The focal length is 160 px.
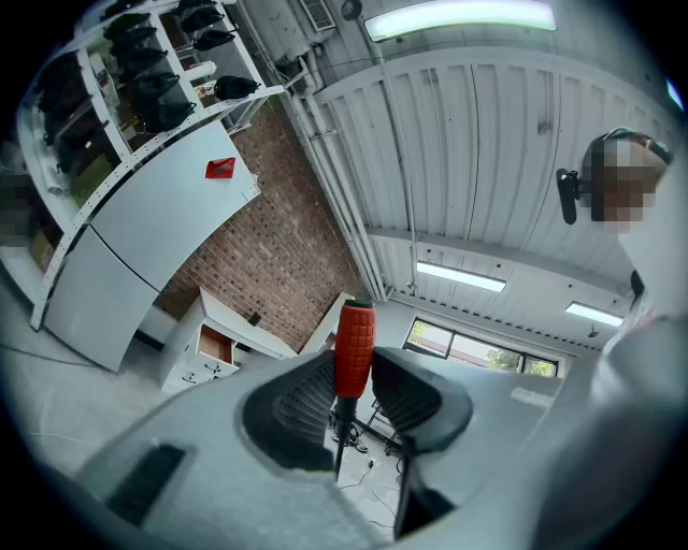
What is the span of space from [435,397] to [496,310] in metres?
3.67

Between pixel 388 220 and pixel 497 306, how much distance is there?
2522 millimetres

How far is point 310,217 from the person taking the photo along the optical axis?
200.3 cm

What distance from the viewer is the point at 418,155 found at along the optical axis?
55.18 inches

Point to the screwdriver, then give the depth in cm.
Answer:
(355, 343), 8.9 cm

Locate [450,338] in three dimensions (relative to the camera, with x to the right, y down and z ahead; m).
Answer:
(2.231, 1.462, 3.079)

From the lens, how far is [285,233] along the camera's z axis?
1.78 metres

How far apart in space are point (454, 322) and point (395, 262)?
185.2 centimetres

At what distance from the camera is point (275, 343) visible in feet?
5.26

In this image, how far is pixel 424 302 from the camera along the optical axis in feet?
11.22

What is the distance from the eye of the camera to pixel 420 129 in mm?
1186

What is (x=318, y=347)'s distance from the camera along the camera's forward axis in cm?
230.3

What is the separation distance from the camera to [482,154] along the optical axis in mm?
1041

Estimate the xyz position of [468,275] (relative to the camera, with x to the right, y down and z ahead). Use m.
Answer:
(1.472, 0.037, 1.750)

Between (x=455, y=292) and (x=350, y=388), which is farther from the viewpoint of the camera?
(x=455, y=292)

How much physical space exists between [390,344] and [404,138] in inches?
137.58

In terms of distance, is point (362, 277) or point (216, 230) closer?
point (216, 230)

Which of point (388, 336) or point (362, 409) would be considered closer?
point (362, 409)
